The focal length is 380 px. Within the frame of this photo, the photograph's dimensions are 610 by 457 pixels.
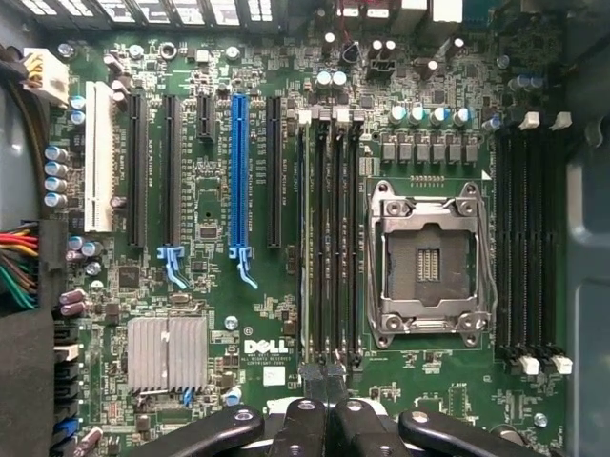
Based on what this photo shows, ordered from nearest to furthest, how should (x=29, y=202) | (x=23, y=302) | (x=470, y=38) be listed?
(x=23, y=302) < (x=29, y=202) < (x=470, y=38)

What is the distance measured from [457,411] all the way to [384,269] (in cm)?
10.3

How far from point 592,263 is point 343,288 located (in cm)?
14.8

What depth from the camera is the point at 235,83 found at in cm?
23.1

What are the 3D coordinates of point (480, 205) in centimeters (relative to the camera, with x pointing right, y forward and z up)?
(11.1, 23.4, 1.7)

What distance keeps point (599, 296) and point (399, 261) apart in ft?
0.379

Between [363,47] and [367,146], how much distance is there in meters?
0.063

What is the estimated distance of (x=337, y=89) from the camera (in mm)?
234

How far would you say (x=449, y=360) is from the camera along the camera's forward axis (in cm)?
23.5

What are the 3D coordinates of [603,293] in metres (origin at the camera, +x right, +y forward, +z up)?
(0.172, 0.213, -0.035)

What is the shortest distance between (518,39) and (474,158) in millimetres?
87

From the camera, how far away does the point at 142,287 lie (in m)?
0.227

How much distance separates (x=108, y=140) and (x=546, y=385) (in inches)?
12.36

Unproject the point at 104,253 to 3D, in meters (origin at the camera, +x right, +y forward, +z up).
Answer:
(-0.121, 0.226, -0.013)

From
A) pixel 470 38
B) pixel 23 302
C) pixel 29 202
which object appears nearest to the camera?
pixel 23 302

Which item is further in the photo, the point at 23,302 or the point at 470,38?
the point at 470,38

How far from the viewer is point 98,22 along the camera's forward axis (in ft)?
0.723

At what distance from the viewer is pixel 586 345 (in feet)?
0.738

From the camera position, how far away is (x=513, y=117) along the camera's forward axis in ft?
0.723

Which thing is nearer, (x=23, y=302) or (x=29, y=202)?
(x=23, y=302)

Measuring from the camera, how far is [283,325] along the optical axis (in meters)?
0.230

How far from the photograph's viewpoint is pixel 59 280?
8.57 inches

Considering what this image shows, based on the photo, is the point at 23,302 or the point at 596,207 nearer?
the point at 23,302
